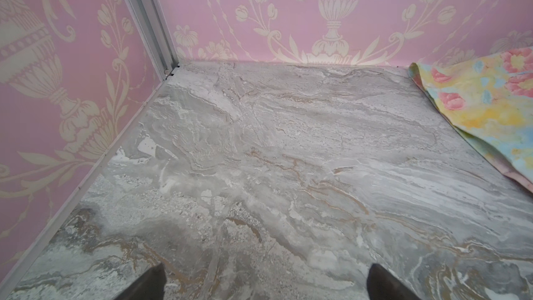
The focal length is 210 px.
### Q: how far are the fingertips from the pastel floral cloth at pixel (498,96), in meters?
About 0.377m.

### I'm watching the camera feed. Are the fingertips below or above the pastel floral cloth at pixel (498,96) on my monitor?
Below.

